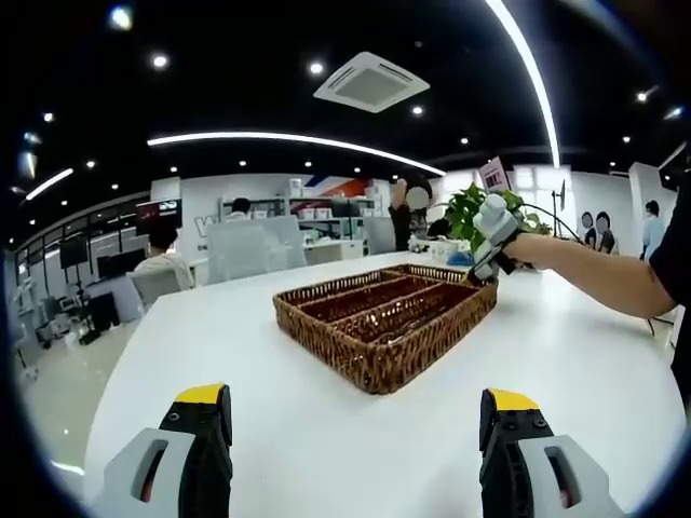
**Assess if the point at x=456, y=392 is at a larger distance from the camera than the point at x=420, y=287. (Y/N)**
N

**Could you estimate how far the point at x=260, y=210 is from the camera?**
508 cm

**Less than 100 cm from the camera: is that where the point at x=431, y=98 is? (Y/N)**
N

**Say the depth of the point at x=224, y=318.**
40 cm

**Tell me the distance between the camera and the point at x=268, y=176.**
506 cm

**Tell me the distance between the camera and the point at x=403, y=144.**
399 cm

